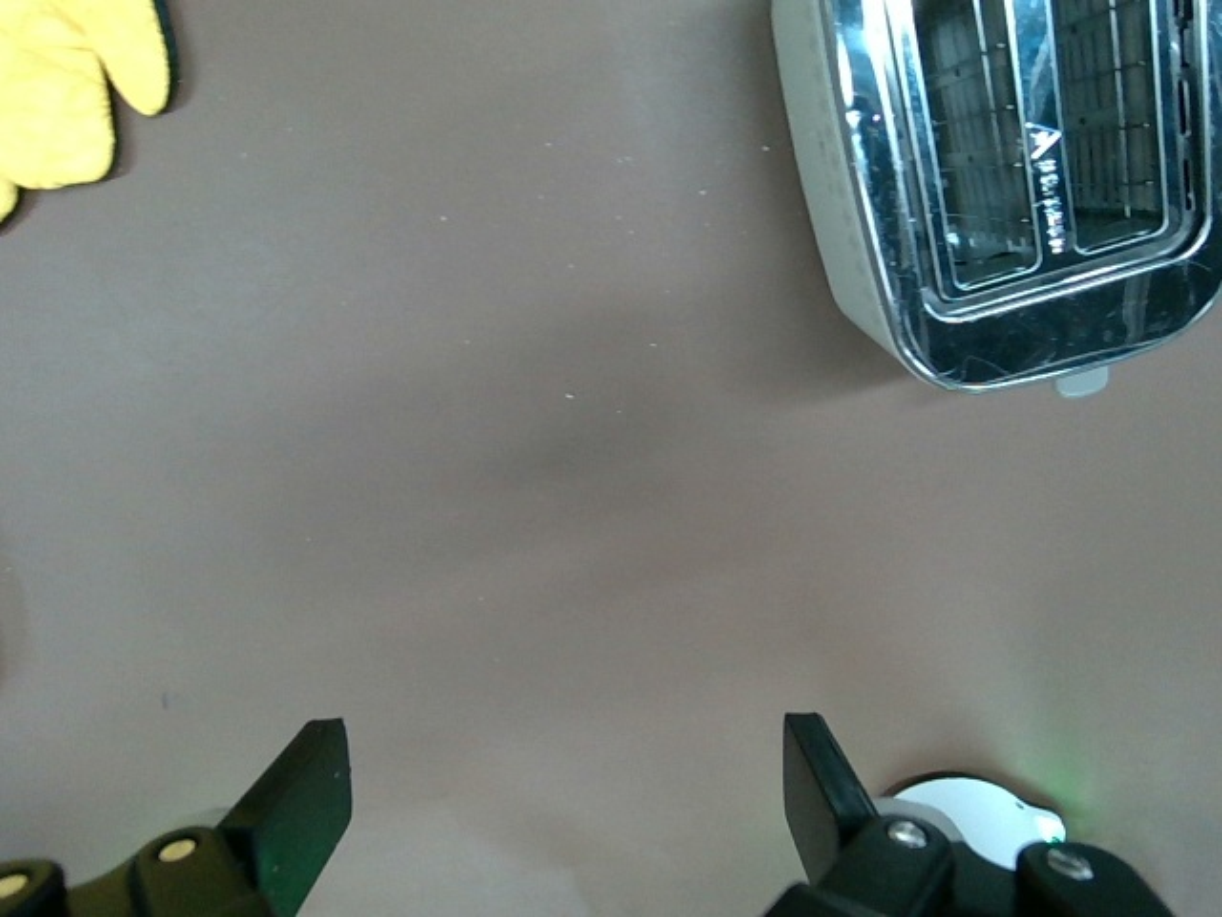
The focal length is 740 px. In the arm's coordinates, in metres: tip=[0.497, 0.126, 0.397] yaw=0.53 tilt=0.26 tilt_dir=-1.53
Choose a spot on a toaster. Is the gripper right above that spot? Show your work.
Toaster: pixel (1007, 161)
Where the gripper would land: (661, 361)
Offset right in the picture ≈ 0.160 m
Offset up in the picture ≈ 0.125 m
Picture right, in the arm's axes = (cos(yaw), sin(yaw)) = (cos(0.53), sin(0.53)) = (0.863, 0.506)
Picture up, in the arm's axes = (-sin(yaw), cos(yaw)) = (-0.506, 0.863)
Move = offset right × picture right + offset up × picture up = 0.160 × (0.863, 0.506) + 0.125 × (-0.506, 0.863) = (0.075, 0.189) m
Goal = tip + move = (0.497, 0.126) + (0.075, 0.189) = (0.572, 0.315) m
Length of the move = √(0.075² + 0.189²) = 0.203 m
Lined up (within 0.02 m)? 0.203 ≥ 0.02, so no
